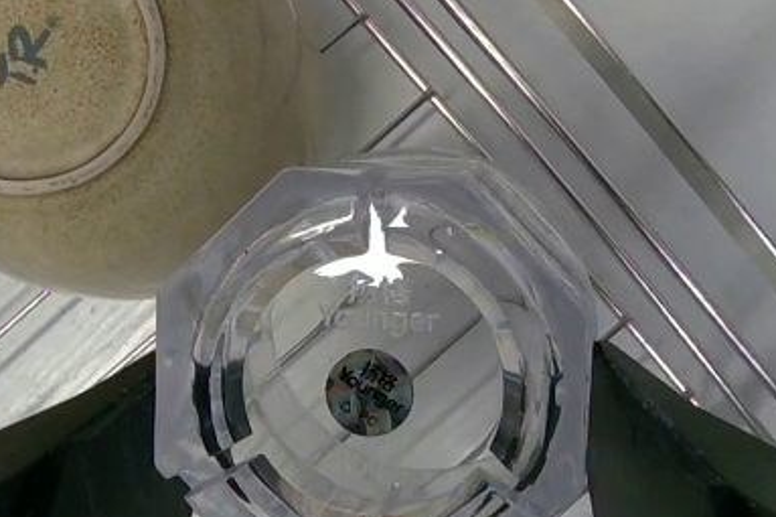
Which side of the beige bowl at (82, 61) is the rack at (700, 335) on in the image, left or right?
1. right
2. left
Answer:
1
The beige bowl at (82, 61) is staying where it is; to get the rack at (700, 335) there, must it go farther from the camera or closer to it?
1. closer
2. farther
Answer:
1
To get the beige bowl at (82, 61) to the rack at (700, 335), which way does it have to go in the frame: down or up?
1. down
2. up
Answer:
1
